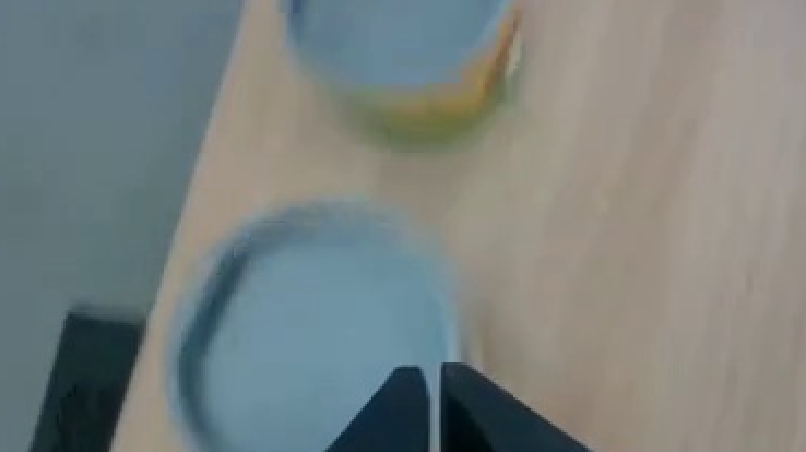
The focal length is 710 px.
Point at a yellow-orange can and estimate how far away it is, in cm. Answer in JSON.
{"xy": [403, 7], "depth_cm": 18.0}
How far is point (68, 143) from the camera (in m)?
1.348
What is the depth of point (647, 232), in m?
0.183
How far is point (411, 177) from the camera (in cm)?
20.5
